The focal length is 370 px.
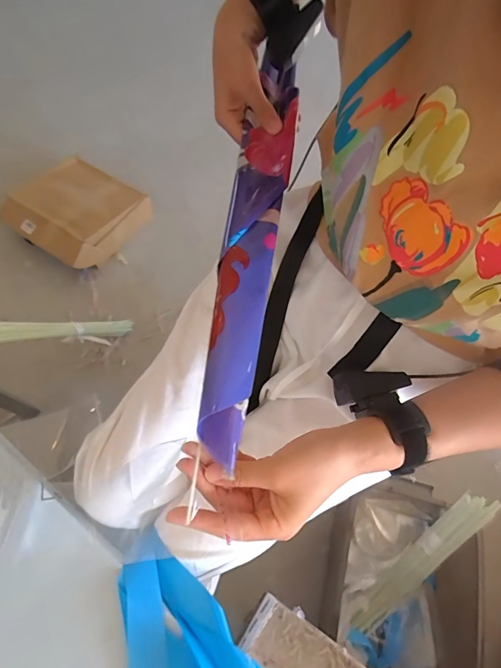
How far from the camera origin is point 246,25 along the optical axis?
39.3 centimetres

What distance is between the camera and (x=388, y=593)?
728 millimetres

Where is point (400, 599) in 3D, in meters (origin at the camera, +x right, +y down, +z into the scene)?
(0.302, 0.534, 0.734)

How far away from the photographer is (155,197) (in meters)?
1.157

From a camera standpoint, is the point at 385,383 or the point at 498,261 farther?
the point at 385,383

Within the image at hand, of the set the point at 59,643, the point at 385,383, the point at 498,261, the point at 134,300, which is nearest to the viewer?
the point at 498,261

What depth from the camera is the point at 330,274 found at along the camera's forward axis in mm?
383

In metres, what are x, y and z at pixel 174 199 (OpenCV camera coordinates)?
(-0.240, -0.425, 1.158)

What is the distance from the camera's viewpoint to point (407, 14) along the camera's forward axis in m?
0.213

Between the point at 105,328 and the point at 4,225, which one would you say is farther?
the point at 4,225

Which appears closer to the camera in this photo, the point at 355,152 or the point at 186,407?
the point at 355,152

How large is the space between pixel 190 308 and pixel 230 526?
0.906 ft

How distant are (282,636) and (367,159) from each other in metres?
0.575

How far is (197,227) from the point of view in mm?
1150

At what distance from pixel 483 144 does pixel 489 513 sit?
0.719m

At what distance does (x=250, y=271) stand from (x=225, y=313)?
0.161 feet

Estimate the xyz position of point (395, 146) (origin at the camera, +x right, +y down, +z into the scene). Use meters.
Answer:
(0.103, -0.134, 0.260)

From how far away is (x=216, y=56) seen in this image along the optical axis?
0.390 m

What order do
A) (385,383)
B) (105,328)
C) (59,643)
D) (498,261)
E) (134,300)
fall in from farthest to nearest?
(134,300) → (105,328) → (59,643) → (385,383) → (498,261)

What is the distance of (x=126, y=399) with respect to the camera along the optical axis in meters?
0.491

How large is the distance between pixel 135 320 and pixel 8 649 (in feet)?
2.564

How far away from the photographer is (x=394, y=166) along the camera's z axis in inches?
10.56

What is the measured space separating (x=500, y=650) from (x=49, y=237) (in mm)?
1530
